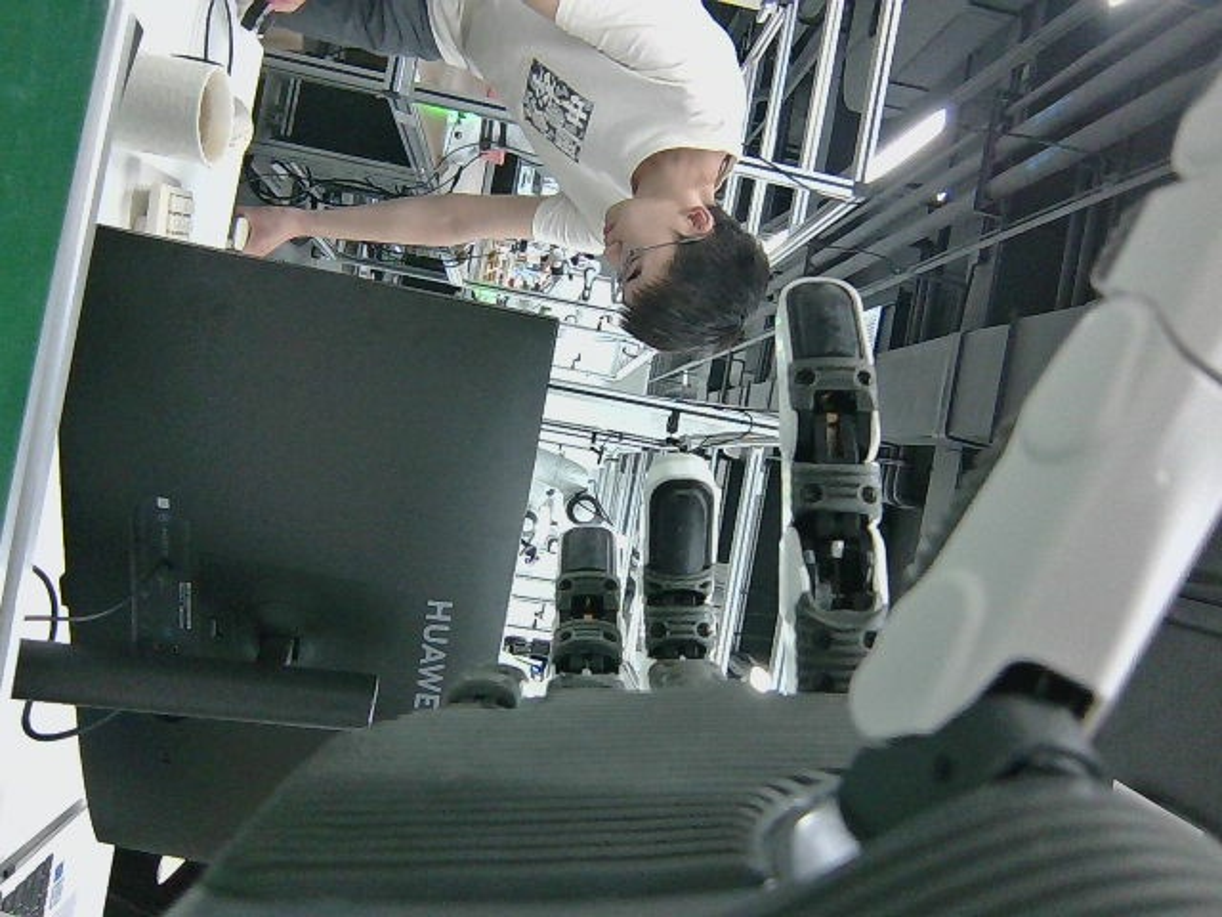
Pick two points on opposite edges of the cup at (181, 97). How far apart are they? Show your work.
Real span ~ 8.5 cm
Edges: (170, 155), (190, 58)
Apparent span = sqrt((190 - 170)**2 + (155 - 58)**2) = 99 px
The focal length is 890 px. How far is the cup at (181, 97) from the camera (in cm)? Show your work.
Depth = focal length * real span / apparent span = 890 * 8.5 / 99 = 76.4 cm
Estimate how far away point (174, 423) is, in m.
0.591
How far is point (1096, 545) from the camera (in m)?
0.068
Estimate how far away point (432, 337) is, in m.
0.569
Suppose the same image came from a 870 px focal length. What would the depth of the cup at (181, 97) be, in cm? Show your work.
Depth = focal length * real span / apparent span = 870 * 8.5 / 99 = 74.7 cm
